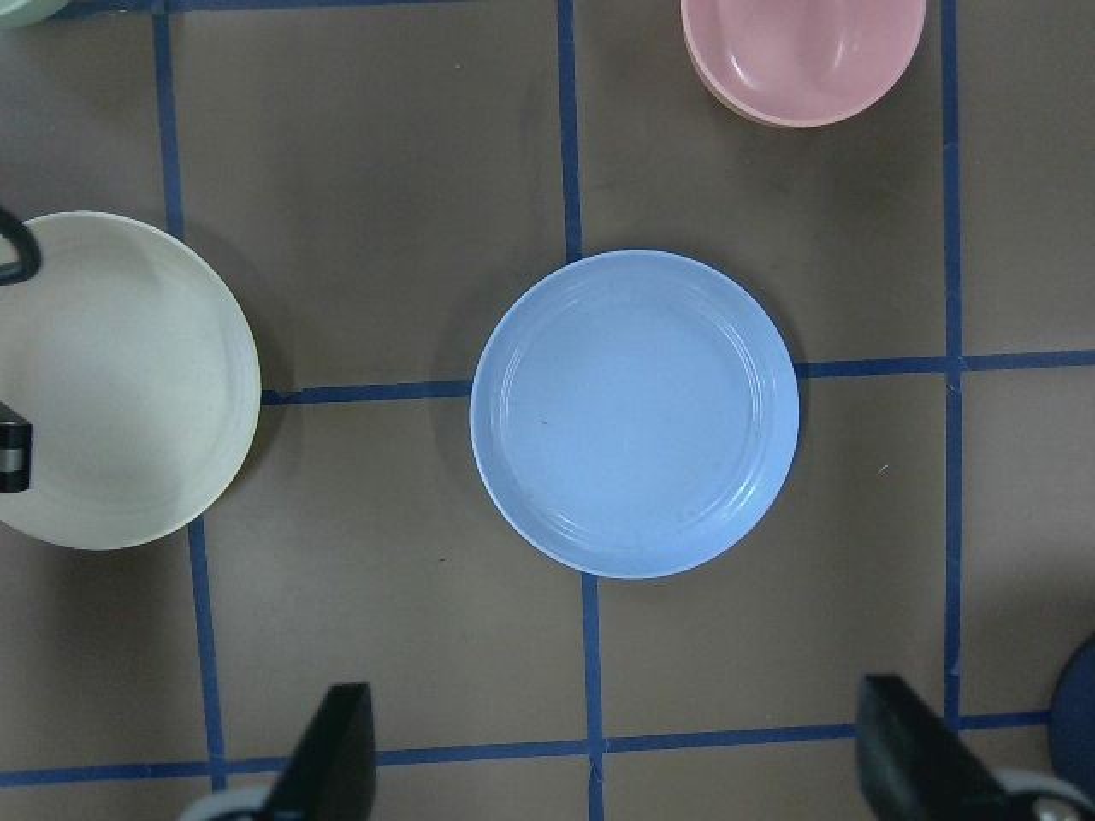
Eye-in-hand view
width (the light blue plate near <637, 392>) (cm):
20
